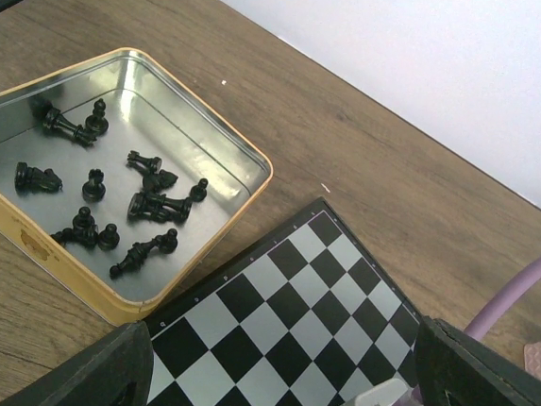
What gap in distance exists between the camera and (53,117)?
0.31 metres

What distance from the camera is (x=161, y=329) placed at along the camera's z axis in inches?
10.57

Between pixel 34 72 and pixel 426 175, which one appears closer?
pixel 34 72

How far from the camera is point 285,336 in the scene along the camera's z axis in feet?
1.00

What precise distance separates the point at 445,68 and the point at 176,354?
0.56m

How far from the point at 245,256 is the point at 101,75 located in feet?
0.69

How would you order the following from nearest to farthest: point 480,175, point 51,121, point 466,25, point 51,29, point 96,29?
point 51,121, point 51,29, point 96,29, point 466,25, point 480,175

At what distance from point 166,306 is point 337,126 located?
0.35m

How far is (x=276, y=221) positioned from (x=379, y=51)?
0.36 metres

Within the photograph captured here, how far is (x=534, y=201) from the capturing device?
0.71m

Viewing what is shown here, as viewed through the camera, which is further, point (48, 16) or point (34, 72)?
point (48, 16)

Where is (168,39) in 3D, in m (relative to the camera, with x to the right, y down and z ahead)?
(-0.126, -0.203, 0.462)

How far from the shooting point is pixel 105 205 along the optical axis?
312mm

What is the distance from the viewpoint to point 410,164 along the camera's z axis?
0.55 m

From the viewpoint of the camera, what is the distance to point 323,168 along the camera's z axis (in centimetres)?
46.2

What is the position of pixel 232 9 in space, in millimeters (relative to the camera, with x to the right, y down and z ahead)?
(-56, -291, 560)

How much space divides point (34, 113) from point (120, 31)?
0.584ft

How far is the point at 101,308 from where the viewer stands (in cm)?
25.8

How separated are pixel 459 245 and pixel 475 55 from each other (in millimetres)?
287

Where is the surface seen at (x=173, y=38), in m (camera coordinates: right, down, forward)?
(-0.121, -0.206, 0.466)

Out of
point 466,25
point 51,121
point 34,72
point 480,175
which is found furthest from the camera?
point 480,175

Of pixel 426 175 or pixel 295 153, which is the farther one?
pixel 426 175

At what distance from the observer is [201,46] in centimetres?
48.2
